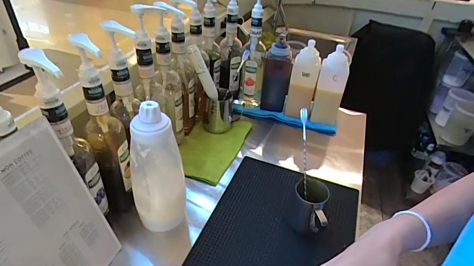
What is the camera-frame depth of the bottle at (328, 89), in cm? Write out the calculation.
Edge pixels: (341, 44), (321, 123)
Actual size parallel to the image plane: about 25.0 cm
Apparent size = sqrt((341 - 321)^2 + (123 - 44)^2) = 81 px
Focal length: about 300 px
Depth = focal length * actual size / apparent size = 300 * 25.0 / 81 = 92.6 cm
